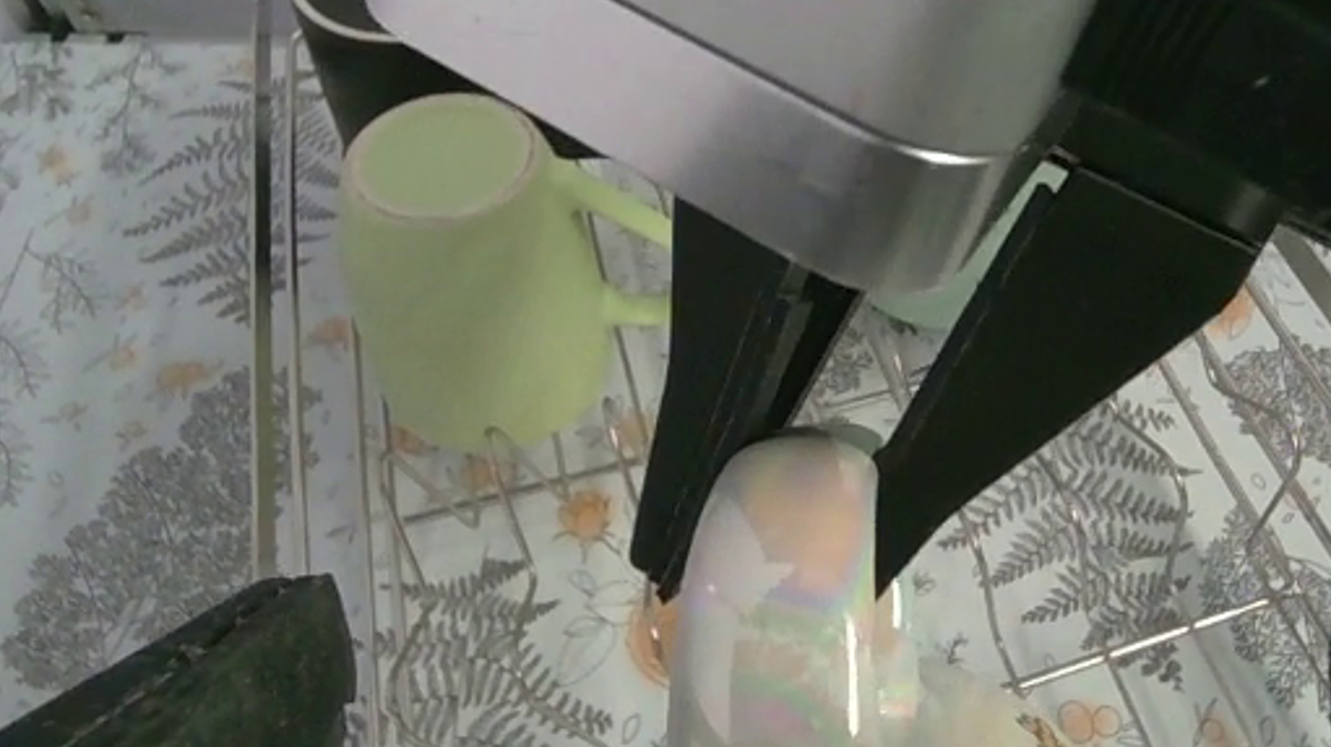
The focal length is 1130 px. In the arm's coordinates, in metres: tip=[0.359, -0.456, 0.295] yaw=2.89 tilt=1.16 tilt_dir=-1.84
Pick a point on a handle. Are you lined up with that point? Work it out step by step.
Handle: at (795, 625)
Spot straight below the gripper: (833, 636)
Gap right in the image ≈ -0.003 m
Gap up in the image ≈ 0.007 m
Image right, in the arm's axes = (cos(yaw), sin(yaw)) = (cos(2.89), sin(2.89)) = (-0.969, 0.249)
Image up, in the arm's axes = (-sin(yaw), cos(yaw)) = (-0.249, -0.969)
Move = gap right × image right + gap up × image up = -0.003 × (-0.969, 0.249) + 0.007 × (-0.249, -0.969) = (0.001, -0.008) m
New position = tip + move = (0.359, -0.456) + (0.001, -0.008) = (0.360, -0.464) m
Length of the move = √(0.001² + (-0.008)²) = 0.008 m
Lined up (within 0.02 m)? 0.008 < 0.02, so yes
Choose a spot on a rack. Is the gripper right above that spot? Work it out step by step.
Rack: at (266, 282)
Spot straight below the gripper: (833, 636)
Gap right in the image ≈ -0.214 m
Gap up in the image ≈ 0.239 m
Image right, in the arm's axes = (cos(yaw), sin(yaw)) = (cos(2.89), sin(2.89)) = (-0.969, 0.249)
Image up, in the arm's axes = (-sin(yaw), cos(yaw)) = (-0.249, -0.969)
Move = gap right × image right + gap up × image up = -0.214 × (-0.969, 0.249) + 0.239 × (-0.249, -0.969) = (0.148, -0.285) m
New position = tip + move = (0.359, -0.456) + (0.148, -0.285) = (0.507, -0.741) m
Length of the move = √(0.148² + (-0.285)²) = 0.321 m
Lined up (within 0.02 m)? 0.321 ≥ 0.02, so no
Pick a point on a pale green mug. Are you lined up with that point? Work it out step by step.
Pale green mug: at (467, 264)
Spot straight below the gripper: (833, 636)
Gap right in the image ≈ -0.107 m
Gap up in the image ≈ 0.184 m
Image right, in the arm's axes = (cos(yaw), sin(yaw)) = (cos(2.89), sin(2.89)) = (-0.969, 0.249)
Image up, in the arm's axes = (-sin(yaw), cos(yaw)) = (-0.249, -0.969)
Move = gap right × image right + gap up × image up = -0.107 × (-0.969, 0.249) + 0.184 × (-0.249, -0.969) = (0.058, -0.205) m
New position = tip + move = (0.359, -0.456) + (0.058, -0.205) = (0.417, -0.661) m
Length of the move = √(0.058² + (-0.205)²) = 0.213 m
Lined up (within 0.02 m)? 0.213 ≥ 0.02, so no
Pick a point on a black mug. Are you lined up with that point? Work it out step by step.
Black mug: at (337, 16)
Spot straight below the gripper: (833, 636)
Gap right in the image ≈ -0.156 m
Gap up in the image ≈ 0.259 m
Image right, in the arm's axes = (cos(yaw), sin(yaw)) = (cos(2.89), sin(2.89)) = (-0.969, 0.249)
Image up, in the arm's axes = (-sin(yaw), cos(yaw)) = (-0.249, -0.969)
Move = gap right × image right + gap up × image up = -0.156 × (-0.969, 0.249) + 0.259 × (-0.249, -0.969) = (0.087, -0.290) m
New position = tip + move = (0.359, -0.456) + (0.087, -0.290) = (0.446, -0.746) m
Length of the move = √(0.087² + (-0.290)²) = 0.303 m
Lined up (within 0.02 m)? 0.303 ≥ 0.02, so no
